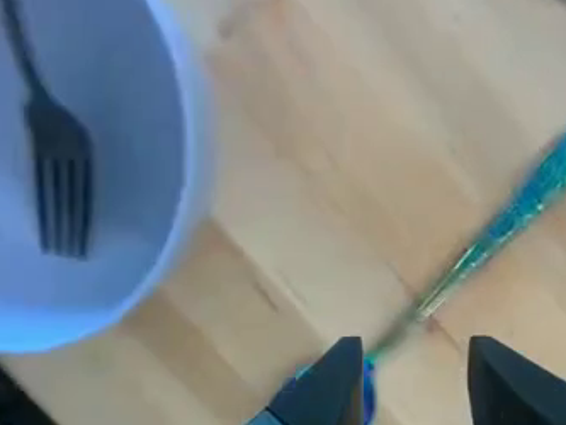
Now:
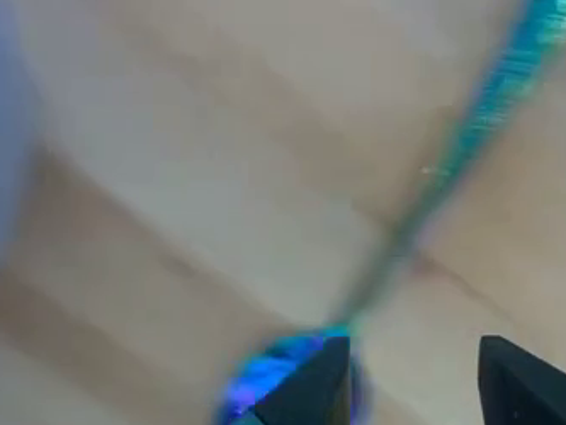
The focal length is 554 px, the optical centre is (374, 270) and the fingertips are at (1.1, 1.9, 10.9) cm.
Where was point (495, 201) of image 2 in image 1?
[488, 293]
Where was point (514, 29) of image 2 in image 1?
[521, 188]
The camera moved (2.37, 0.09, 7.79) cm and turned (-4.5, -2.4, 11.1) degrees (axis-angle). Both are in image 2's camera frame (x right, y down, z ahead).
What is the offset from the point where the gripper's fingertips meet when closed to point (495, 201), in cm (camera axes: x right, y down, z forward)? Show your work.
In image 1: (488, 293)
Lens distortion: small
Without the rotation = (488, 293) rotated by (4.5, 2.4, -11.1) degrees = (511, 225)
Parallax in y = 225 - 201 = 24 px
Pixels from centre = 225 - 270 = -45 px
Depth = (focal length * move down - pixels from centre * move ahead) / parallax = (554 * 0.09 - (-45) * 7.79) / 24 = (49.86 - (-350.55)) / 24 = 400.41 / 24 = 16.7 cm
Right of the camera = (x - centre x) * depth / focal length = (495 - 374) * 16.7 / 554 = 3.6 cm
Down from the camera = (y - centre y) * depth / focal length = (201 - 270) * 16.7 / 554 = -2.1 cm
From the fingertips = (right, down, depth) - fingertips = (3.6, -2.1, 16.7) - (1.1, 1.9, 10.9) = (2.5, -4.0, 5.8) cm
Would closing now pinch that exact spot? no
